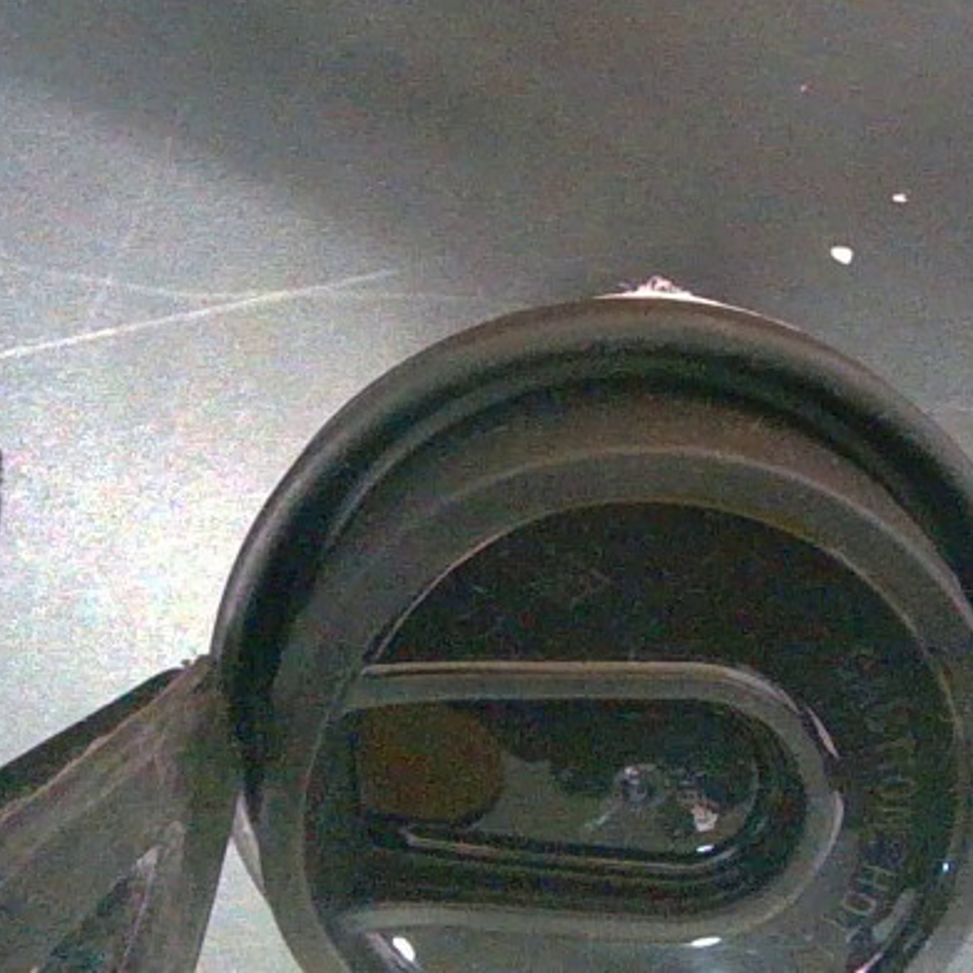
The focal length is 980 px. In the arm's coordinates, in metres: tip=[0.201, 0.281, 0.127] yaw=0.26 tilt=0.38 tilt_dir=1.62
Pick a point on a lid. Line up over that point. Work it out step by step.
Lid: pixel (630, 528)
Spot straight below the gripper: (623, 717)
Gap right in the image ≈ 0.000 m
Gap up in the image ≈ 0.021 m
Image right, in the arm's axes = (cos(yaw), sin(yaw)) = (cos(0.26), sin(0.26)) = (0.966, 0.257)
Image up, in the arm's axes = (-sin(yaw), cos(yaw)) = (-0.257, 0.966)
Move = gap right * image right + gap up * image up = 0.000 * (0.966, 0.257) + 0.021 * (-0.257, 0.966) = (-0.005, 0.020) m
Target = tip + move = (0.201, 0.281) + (-0.005, 0.020) = (0.196, 0.301) m
Length of the move = sqrt((-0.005)^2 + 0.020^2) = 0.021 m
Lined up before moving (within 0.02 m)? 0.021 >= 0.02, so no
